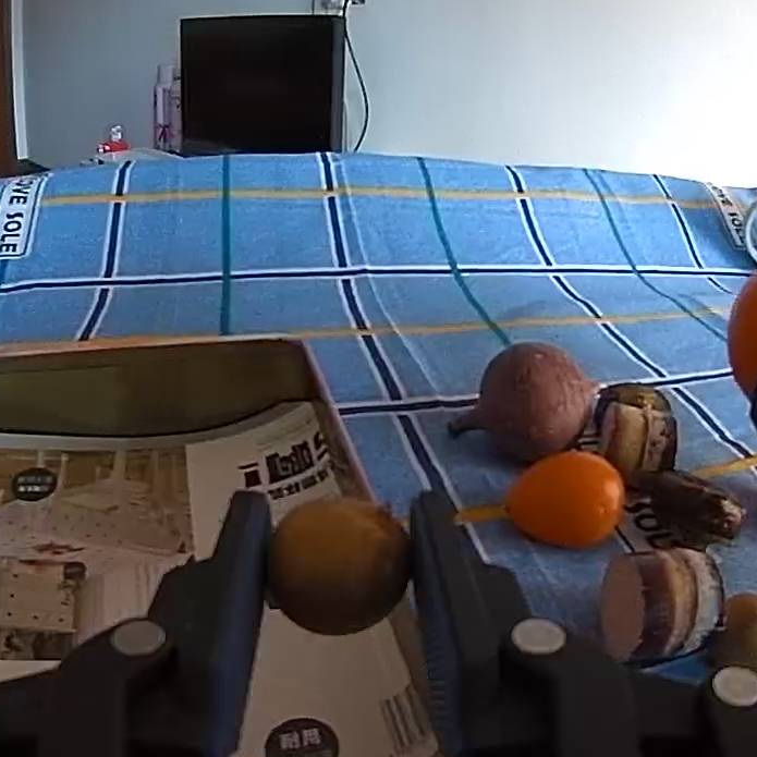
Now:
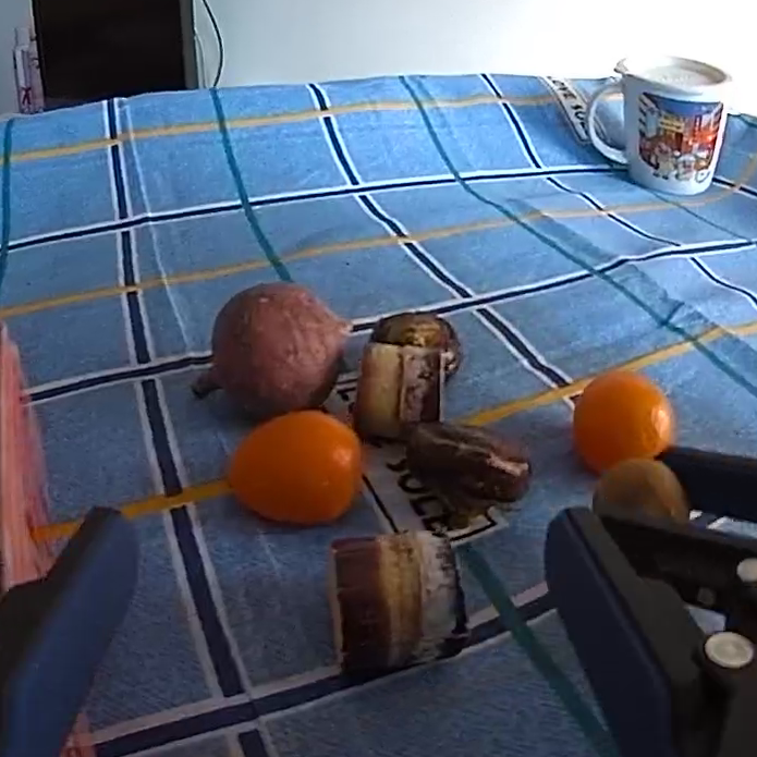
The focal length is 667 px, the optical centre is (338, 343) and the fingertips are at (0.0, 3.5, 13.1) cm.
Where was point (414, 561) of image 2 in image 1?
[691, 568]
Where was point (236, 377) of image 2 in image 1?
[511, 419]
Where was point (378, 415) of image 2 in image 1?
[624, 463]
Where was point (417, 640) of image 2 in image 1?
[690, 632]
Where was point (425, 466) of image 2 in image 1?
[669, 505]
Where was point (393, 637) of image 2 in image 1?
[675, 629]
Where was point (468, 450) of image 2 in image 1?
[711, 493]
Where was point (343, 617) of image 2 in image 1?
[645, 610]
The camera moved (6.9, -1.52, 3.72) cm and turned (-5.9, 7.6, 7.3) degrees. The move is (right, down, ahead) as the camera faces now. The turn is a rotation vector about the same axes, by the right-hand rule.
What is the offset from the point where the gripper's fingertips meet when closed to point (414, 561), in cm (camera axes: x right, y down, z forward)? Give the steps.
In image 1: (691, 568)
Lens distortion: too large to triangulate
Depth ≈ 15.0 cm
Right of the camera ≈ 1.8 cm
Down from the camera ≈ 5.1 cm
From the fingertips = (right, down, depth) - fingertips = (1.8, 5.1, 15.0) - (0.0, 3.5, 13.1) = (1.8, 1.6, 1.9) cm
Between the fingers? no
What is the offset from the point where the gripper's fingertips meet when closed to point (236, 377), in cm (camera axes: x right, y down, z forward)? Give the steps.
In image 1: (511, 419)
Lens distortion: small
With the camera's turn undone = (511, 419) rotated by (5.9, -7.6, -7.3) degrees = (422, 333)
Parallax in x = 422 - 236 = 186 px
Pixels from centre = 422 - 338 = 84 px
Depth = (focal length · move right - pixels from centre · move ahead) / parallax = (667 · 6.9 - 84 · 3.72) / 186 = (4602.3 - 312.48) / 186 = 4289.82 / 186 = 23.1 cm
Right of the camera = (x - centre x) · depth / focal length = (236 - 338) · 23.1 / 667 = -3.5 cm
Down from the camera = (y - centre y) · depth / focal length = (377 - 343) · 23.1 / 667 = 1.2 cm
From the fingertips = (right, down, depth) - fingertips = (-3.5, 1.2, 23.1) - (0.0, 3.5, 13.1) = (-3.5, -2.3, 10.0) cm
Between the fingers? no
